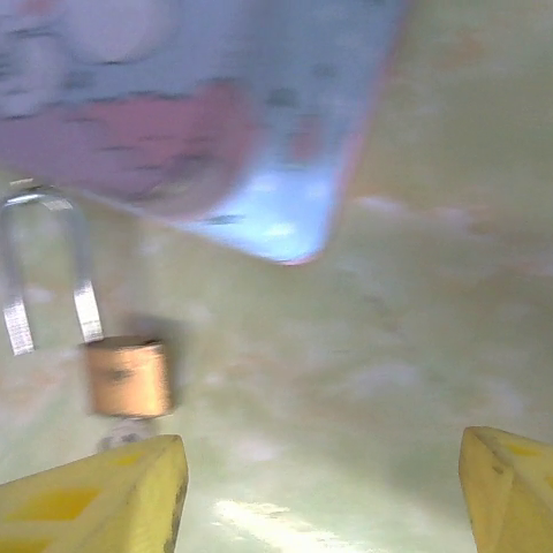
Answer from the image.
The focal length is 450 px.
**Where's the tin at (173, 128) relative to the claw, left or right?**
left

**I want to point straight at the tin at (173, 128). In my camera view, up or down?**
up

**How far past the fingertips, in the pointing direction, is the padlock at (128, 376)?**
approx. 54 mm

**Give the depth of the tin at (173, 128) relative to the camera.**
approx. 84 mm

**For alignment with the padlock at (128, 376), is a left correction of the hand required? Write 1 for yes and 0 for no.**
1

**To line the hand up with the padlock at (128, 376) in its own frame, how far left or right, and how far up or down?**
64 mm to the left / 21 mm down

